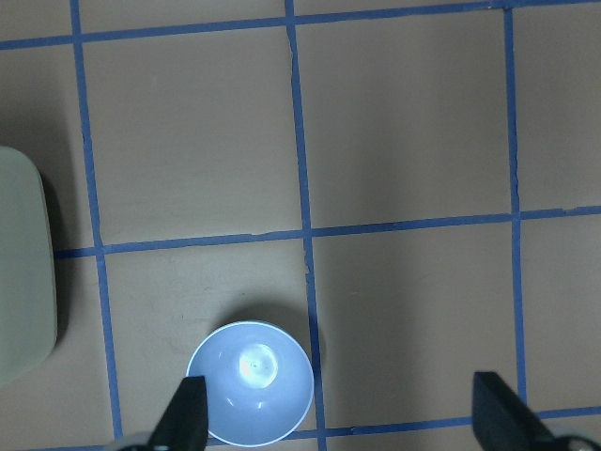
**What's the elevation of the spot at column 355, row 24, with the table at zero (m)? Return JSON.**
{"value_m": 0.000}

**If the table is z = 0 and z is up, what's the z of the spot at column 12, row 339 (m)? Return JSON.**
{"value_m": 0.089}

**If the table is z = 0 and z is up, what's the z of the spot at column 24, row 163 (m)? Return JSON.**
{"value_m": 0.032}

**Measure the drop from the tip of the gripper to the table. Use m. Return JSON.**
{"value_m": 0.345}

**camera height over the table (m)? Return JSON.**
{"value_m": 0.500}

